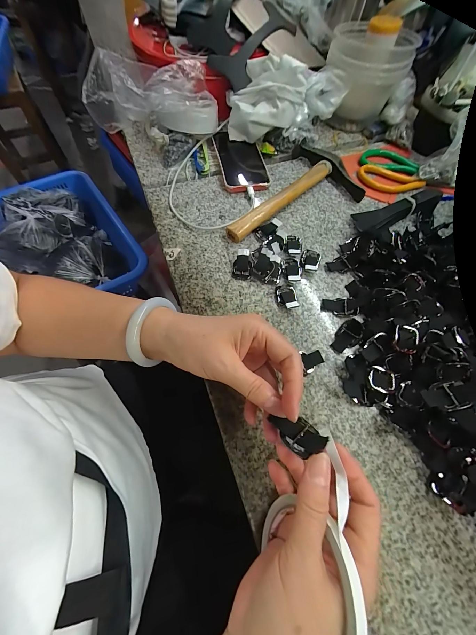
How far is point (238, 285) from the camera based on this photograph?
1.059ft

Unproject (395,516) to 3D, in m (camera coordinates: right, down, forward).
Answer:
(0.140, 0.176, 0.224)

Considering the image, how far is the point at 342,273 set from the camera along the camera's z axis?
337 mm

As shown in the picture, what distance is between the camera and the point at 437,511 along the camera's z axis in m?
0.23

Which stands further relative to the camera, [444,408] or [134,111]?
[134,111]

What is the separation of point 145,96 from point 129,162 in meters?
0.96

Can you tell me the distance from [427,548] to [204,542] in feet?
0.97

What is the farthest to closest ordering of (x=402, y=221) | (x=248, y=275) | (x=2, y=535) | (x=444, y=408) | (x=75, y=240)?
(x=75, y=240) > (x=402, y=221) > (x=248, y=275) > (x=444, y=408) > (x=2, y=535)

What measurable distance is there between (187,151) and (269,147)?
0.14 m

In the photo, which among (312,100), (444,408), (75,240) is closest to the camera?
(444,408)

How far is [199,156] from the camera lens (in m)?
0.44

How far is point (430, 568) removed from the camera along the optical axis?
209mm

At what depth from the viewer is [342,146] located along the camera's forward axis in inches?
18.57

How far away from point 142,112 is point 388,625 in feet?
2.08

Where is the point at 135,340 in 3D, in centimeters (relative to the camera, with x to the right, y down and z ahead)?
(-9.4, 2.2, 23.2)

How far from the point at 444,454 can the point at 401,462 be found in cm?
3.8

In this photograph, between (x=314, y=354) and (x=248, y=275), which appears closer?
(x=314, y=354)

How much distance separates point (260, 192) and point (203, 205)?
0.09m

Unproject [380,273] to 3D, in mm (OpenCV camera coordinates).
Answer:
(173, -54, 308)

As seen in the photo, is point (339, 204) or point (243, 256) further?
point (339, 204)

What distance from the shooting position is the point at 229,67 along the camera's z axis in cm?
42.6

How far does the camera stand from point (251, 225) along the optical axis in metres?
0.35

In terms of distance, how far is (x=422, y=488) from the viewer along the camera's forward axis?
234mm
